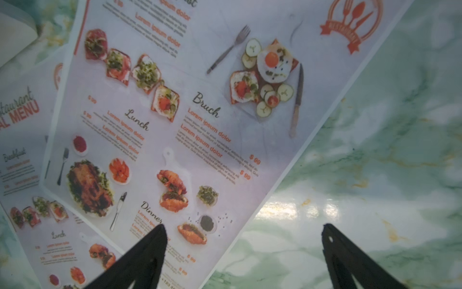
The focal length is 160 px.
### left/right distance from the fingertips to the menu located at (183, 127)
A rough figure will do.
5 centimetres to the left

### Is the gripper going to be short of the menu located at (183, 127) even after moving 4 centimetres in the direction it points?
Yes

